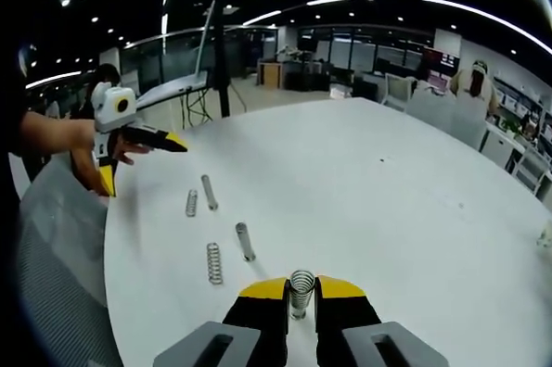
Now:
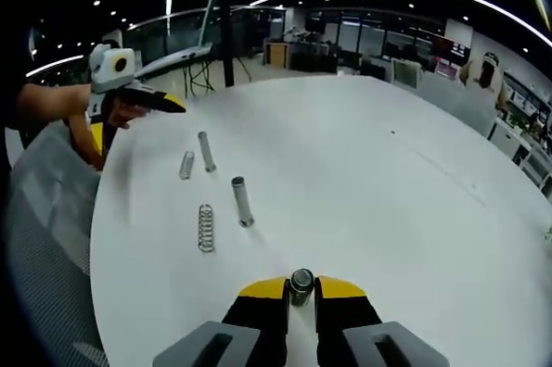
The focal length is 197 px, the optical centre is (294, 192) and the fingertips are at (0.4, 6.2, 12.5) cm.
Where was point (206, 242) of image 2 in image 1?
[216, 276]
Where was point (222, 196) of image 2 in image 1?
[225, 232]
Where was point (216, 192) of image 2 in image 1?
[220, 228]
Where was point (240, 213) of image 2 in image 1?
[244, 250]
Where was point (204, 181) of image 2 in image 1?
[208, 218]
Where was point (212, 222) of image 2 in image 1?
[219, 258]
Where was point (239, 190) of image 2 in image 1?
[243, 234]
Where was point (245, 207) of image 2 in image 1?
[247, 245]
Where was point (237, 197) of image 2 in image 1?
[241, 239]
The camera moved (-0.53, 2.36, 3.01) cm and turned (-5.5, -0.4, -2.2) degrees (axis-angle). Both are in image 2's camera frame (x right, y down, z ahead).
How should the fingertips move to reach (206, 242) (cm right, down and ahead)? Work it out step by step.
In image 1: (216, 276)
Lens distortion: too large to triangulate
Estimated depth ~ 18.0 cm
Right of the camera ~ -8.9 cm
Down from the camera ~ 5.1 cm
From the fingertips = (right, down, depth) - fingertips = (-8.9, 5.1, 18.0) - (0.4, 6.2, 12.5) = (-9.3, -1.1, 5.5) cm
Between the fingers? no
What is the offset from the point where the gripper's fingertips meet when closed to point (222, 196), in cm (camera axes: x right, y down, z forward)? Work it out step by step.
In image 1: (225, 232)
Lens distortion: too large to triangulate
Estimated depth ~ 22.7 cm
Right of the camera ~ -8.8 cm
Down from the camera ~ 0.5 cm
From the fingertips = (right, down, depth) - fingertips = (-8.8, 0.5, 22.7) - (0.4, 6.2, 12.5) = (-9.2, -5.7, 10.2) cm
Between the fingers? no
